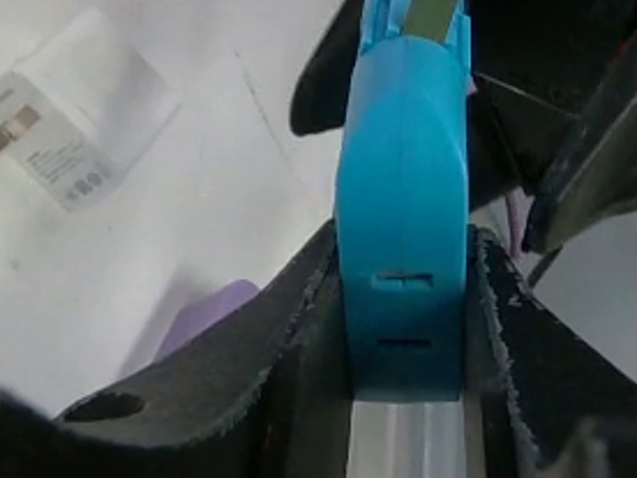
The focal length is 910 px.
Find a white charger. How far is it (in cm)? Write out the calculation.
Pixel: (79, 109)
Endpoints: (22, 164), (140, 54)
Size in pixels = sqrt((140 - 22)^2 + (164 - 54)^2) = 161 px
Real size ≈ 6.1 cm
Depth = focal length * real size / size in pixels = 910 * 6.1 / 161 = 34.5 cm
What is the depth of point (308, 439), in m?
0.104
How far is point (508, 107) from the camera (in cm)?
24.0
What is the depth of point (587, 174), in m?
0.160
